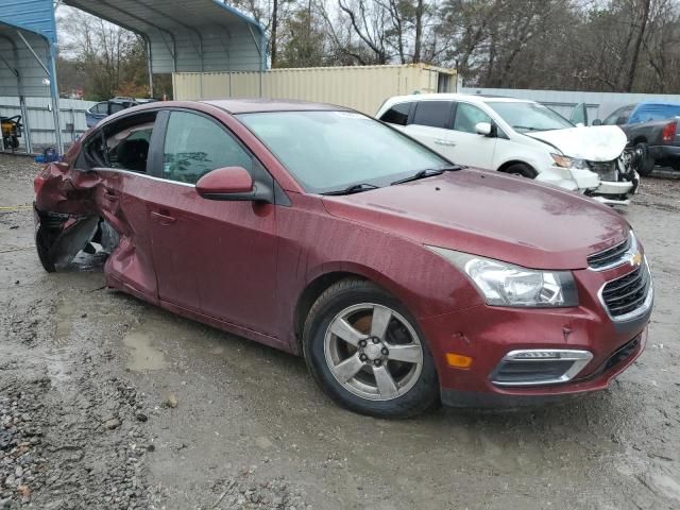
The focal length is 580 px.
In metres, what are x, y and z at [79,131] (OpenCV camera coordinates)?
(-9.18, -4.36, 20.25)

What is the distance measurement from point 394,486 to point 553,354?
33.9 inches

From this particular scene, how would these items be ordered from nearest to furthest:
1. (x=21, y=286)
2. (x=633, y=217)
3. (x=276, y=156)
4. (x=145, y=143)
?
1. (x=276, y=156)
2. (x=145, y=143)
3. (x=21, y=286)
4. (x=633, y=217)

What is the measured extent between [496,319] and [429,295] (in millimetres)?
295

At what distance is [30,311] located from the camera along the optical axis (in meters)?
4.36

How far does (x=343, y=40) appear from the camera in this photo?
3525cm

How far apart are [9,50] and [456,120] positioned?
14.4 m

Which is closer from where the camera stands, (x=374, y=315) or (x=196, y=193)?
(x=374, y=315)

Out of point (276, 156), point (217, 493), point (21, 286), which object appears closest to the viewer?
point (217, 493)

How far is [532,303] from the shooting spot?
7.87ft

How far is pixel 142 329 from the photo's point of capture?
13.1 feet

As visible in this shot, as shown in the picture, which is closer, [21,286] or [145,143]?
[145,143]

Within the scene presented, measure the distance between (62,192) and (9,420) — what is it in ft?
7.95

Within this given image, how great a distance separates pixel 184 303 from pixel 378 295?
5.08 feet

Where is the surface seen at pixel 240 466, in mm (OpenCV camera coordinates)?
(-437, 932, 2529)

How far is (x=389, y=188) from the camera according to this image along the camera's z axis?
3.13 m

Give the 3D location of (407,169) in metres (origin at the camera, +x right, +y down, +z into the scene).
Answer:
(0.42, -0.54, 3.60)

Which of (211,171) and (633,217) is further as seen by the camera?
(633,217)

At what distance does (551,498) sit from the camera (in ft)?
7.69

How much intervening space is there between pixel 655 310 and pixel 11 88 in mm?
18386

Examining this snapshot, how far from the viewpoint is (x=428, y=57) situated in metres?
34.5

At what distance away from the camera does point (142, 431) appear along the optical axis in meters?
2.78

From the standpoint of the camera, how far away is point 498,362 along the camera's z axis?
95.7 inches
